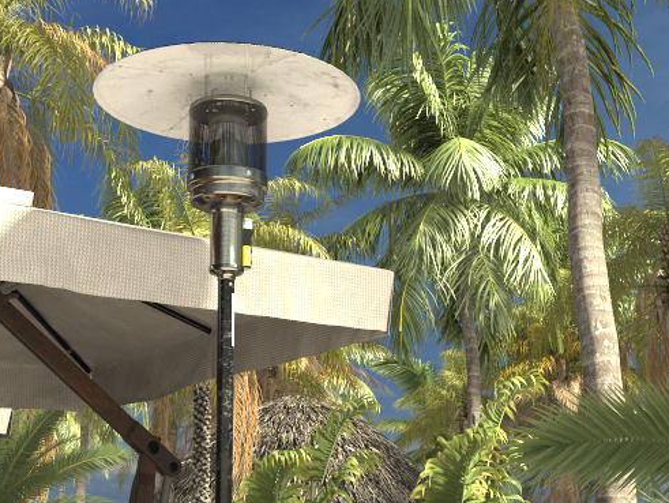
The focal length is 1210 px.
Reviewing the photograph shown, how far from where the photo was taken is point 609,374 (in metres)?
11.1

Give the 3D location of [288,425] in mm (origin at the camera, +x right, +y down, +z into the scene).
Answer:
(-872, 3308, 22934)

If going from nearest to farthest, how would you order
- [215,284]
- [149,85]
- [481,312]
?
[149,85] < [215,284] < [481,312]

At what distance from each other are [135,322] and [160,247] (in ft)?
5.39

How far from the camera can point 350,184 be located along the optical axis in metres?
29.7

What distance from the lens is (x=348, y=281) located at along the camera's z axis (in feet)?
12.8

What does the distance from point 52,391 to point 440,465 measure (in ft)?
18.5

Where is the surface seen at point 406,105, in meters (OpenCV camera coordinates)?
(1.78, -3.57, 29.59)

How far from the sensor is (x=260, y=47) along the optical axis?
9.69ft

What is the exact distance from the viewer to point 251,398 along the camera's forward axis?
2055cm

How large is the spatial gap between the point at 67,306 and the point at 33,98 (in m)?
14.8

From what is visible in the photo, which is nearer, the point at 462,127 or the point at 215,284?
the point at 215,284

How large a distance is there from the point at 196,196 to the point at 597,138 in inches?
467

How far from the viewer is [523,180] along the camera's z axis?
2877 centimetres

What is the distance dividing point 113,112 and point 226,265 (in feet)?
1.96

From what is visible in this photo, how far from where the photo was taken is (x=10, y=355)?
5617 millimetres

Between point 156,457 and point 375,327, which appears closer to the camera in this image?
point 375,327

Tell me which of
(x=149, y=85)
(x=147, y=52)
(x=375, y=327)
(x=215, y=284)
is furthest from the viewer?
(x=375, y=327)

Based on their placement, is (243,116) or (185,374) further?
(185,374)

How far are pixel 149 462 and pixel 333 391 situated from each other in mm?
53870

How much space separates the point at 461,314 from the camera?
3164cm

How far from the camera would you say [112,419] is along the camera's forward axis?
4616mm

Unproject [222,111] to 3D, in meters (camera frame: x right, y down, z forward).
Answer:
(-0.28, -0.36, 3.12)
